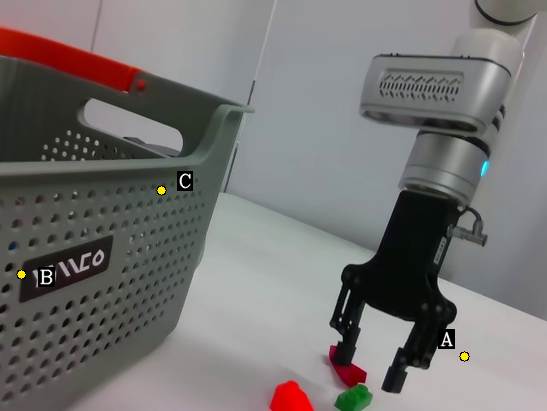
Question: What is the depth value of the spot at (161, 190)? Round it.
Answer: 0.31 m

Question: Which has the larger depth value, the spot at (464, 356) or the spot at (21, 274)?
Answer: The spot at (464, 356)

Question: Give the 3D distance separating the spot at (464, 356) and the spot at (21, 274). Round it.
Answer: 0.47 m

